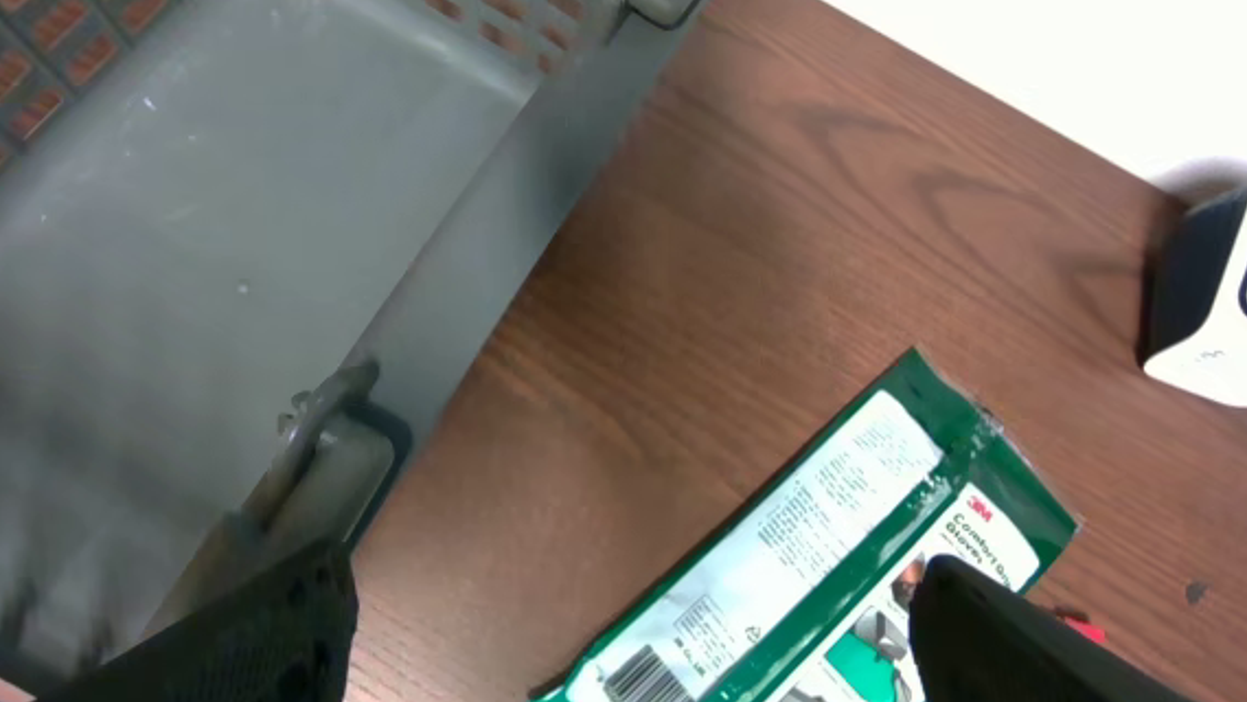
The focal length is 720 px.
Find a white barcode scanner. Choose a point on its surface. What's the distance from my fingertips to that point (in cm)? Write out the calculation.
Where the fingertips would meet: at (617, 592), depth ≈ 9.5 cm
White barcode scanner: at (1234, 316), depth ≈ 40.9 cm
Forward = object depth - fingertip depth = 40.9 - 9.5 = 31.4 cm
Right of the fingertips ≈ 35.6 cm
Down from the fingertips ≈ -4.7 cm
Distance = √(forward² + right² + down²) = √(31.4² + 35.6² + (-4.7)²) = 47.7 cm
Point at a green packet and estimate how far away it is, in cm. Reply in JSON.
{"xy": [761, 646], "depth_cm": 35.6}
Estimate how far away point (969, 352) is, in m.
0.445
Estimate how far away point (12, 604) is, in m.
0.308
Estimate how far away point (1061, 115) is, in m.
0.499
